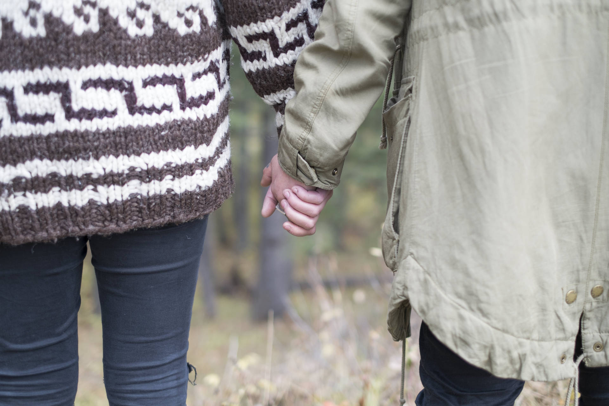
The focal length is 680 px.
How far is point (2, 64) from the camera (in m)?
1.007
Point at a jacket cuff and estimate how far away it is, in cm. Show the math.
Pixel: (304, 167)
Endpoints: (278, 150), (336, 186)
Size in pixels = sqrt((336 - 278)^2 + (186 - 150)^2) = 68 px
Physical size: about 12.3 cm
Distance = focal length * physical size / size in pixels = 680 * 12.3 / 68 = 123.0 cm
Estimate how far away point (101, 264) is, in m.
1.117
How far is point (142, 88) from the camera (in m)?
1.044
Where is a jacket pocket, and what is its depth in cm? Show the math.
Pixel: (396, 168)
Endpoints: (388, 265), (405, 79)
Size in pixels = sqrt((405 - 388)^2 + (265 - 79)^2) = 187 px
Physical size: about 31.2 cm
Distance = focal length * physical size / size in pixels = 680 * 31.2 / 187 = 113.5 cm
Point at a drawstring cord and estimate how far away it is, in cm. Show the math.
Pixel: (387, 97)
Endpoints: (381, 148), (398, 44)
Size in pixels = sqrt((398 - 381)^2 + (148 - 44)^2) = 105 px
Physical size: about 20.0 cm
Distance = focal length * physical size / size in pixels = 680 * 20.0 / 105 = 129.5 cm
